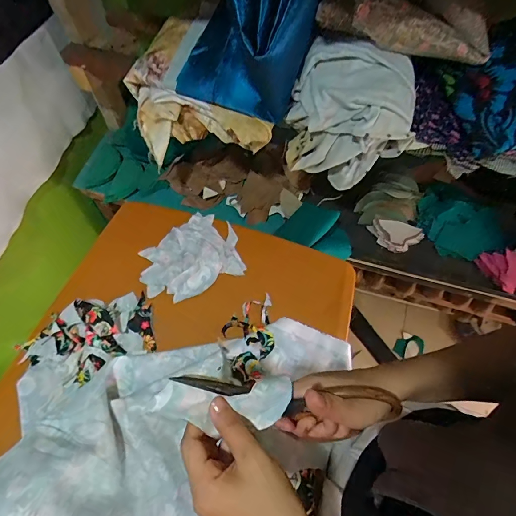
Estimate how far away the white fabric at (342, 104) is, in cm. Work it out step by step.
Opposite edges: (345, 40), (345, 190)
True size: about 24.1 cm
Apparent size = 190 - 40 = 150 px
Focal length: about 350 px
Depth = focal length * true size / apparent size = 350 * 24.1 / 150 = 56.2 cm
